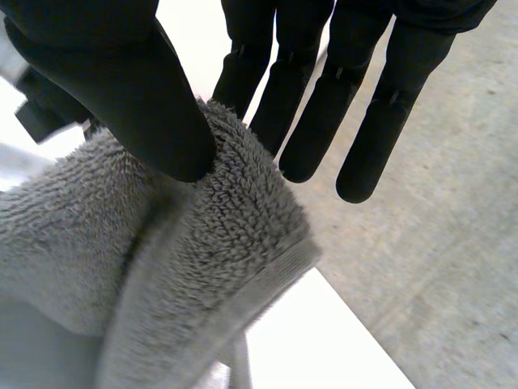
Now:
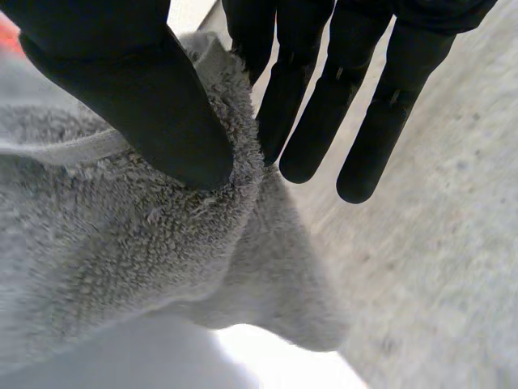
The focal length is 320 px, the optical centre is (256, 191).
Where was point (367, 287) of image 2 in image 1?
[477, 355]
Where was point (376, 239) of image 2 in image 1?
[485, 305]
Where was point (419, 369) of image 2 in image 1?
out of view
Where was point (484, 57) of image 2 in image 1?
out of view
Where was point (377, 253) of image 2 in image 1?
[486, 320]
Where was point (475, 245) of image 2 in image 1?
out of view
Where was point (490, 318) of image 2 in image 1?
out of view
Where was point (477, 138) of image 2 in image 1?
out of view
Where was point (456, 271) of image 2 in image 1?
out of view
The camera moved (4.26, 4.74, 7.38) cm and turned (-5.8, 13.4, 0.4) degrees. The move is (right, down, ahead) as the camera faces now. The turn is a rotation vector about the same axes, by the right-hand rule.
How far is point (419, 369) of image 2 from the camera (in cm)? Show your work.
Same point in image 1: out of view, so can't triangulate
Depth by eye ≈ 46.3 cm
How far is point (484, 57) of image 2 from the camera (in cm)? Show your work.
Same point in image 1: out of view, so can't triangulate
Depth by eye ≈ 48.3 cm
